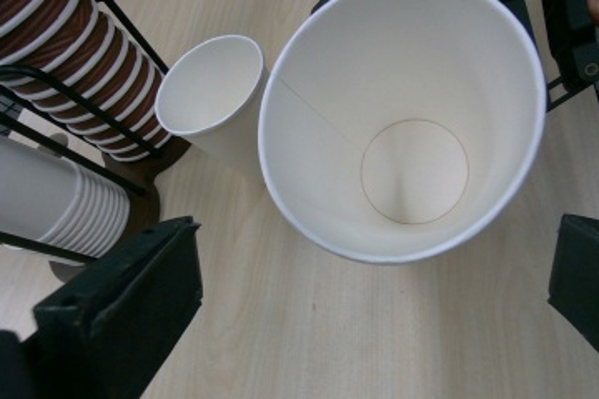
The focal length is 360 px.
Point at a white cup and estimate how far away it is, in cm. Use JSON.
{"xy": [210, 93], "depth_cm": 25.3}
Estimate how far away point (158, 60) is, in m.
0.31
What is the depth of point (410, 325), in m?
0.21
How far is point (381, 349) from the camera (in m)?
0.21
